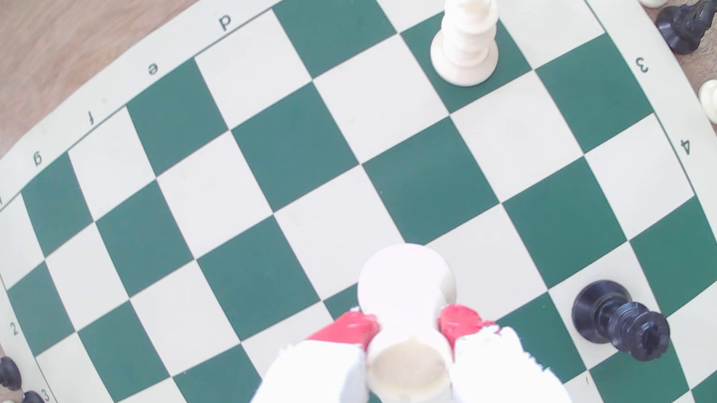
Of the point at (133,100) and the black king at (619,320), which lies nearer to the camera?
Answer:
the black king at (619,320)
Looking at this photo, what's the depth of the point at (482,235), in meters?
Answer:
0.202 meters
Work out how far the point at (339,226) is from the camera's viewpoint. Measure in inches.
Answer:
8.2 inches
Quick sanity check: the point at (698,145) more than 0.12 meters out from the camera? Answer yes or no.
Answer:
yes
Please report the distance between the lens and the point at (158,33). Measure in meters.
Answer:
0.221 meters
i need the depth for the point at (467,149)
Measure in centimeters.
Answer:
20.4 centimeters
